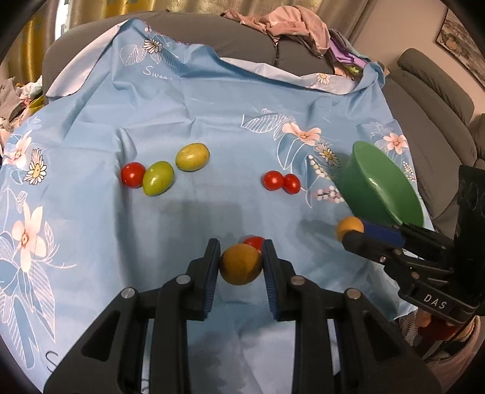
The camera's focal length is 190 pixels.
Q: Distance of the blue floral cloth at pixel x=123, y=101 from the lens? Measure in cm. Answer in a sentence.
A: Along the camera's viewing axis, the blue floral cloth at pixel x=123, y=101 is 28cm out.
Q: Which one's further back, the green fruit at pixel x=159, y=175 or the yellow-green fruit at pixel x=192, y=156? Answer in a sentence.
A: As for the green fruit at pixel x=159, y=175 and the yellow-green fruit at pixel x=192, y=156, the farther away is the yellow-green fruit.
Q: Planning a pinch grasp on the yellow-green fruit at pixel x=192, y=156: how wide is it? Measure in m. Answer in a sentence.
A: To grasp the yellow-green fruit at pixel x=192, y=156, the gripper must open about 0.04m.
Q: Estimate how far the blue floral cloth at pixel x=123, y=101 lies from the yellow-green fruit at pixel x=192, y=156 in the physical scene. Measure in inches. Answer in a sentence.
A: The straight-line distance between the yellow-green fruit at pixel x=192, y=156 and the blue floral cloth at pixel x=123, y=101 is 9in.
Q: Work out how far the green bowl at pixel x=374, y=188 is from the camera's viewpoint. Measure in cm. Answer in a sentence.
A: From the lens, the green bowl at pixel x=374, y=188 is about 20cm away.
